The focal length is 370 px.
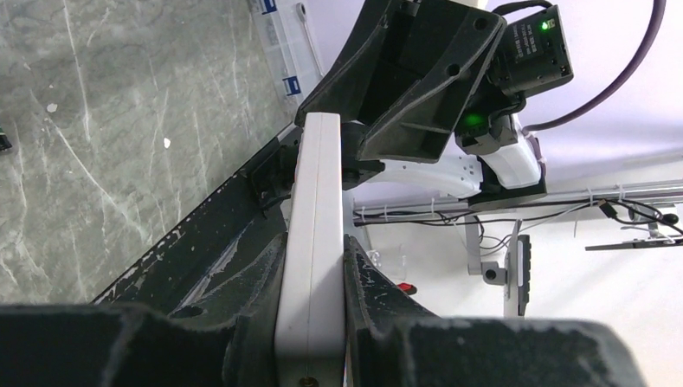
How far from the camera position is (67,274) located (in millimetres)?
257

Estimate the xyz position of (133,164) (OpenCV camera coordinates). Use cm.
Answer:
(-18.1, -2.6, 32.0)

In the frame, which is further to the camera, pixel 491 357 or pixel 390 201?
pixel 390 201

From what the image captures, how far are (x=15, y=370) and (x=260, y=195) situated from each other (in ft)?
1.54

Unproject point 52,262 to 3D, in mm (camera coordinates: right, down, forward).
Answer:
(-198, 47, 248)

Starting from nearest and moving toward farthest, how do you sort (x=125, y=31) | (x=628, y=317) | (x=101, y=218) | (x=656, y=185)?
(x=101, y=218), (x=125, y=31), (x=656, y=185), (x=628, y=317)

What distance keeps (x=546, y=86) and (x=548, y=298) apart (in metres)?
1.03

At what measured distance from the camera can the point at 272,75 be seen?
57.7cm

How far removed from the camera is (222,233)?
0.42 metres

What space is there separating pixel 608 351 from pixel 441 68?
0.732ft

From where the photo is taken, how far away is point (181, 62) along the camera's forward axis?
15.38 inches

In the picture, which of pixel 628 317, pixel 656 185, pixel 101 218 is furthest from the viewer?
pixel 628 317

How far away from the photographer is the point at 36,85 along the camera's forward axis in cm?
25.2

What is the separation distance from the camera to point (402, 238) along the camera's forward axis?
1.09 m

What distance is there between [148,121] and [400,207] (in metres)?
0.62

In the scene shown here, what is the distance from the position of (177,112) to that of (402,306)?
36.5cm

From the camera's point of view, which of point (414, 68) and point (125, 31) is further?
point (125, 31)

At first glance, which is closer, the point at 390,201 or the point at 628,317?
the point at 390,201

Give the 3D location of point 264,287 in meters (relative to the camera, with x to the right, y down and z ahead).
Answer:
(-0.019, 0.023, 0.089)

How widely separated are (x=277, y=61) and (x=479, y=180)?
0.36 m

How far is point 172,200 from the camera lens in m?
0.36

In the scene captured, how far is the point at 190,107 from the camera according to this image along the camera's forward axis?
1.301 feet

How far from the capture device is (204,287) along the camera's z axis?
0.38m
